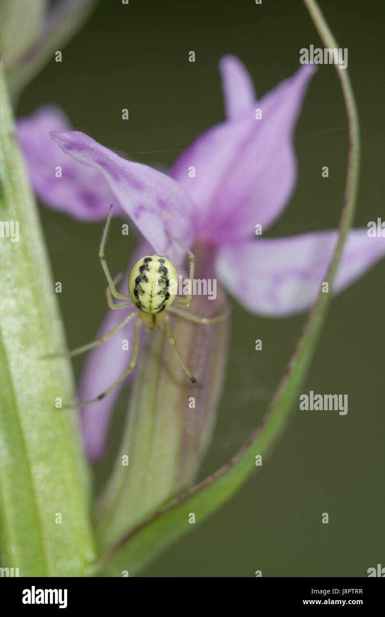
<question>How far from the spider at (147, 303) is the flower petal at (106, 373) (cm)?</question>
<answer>Best guess: 1.0 centimetres.</answer>
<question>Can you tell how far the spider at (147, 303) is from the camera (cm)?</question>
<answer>It's roughly 7.3 centimetres from the lens.</answer>
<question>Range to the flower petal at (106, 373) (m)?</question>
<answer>0.082 metres.</answer>
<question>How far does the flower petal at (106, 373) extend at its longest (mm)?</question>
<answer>My estimate is 17 millimetres.</answer>
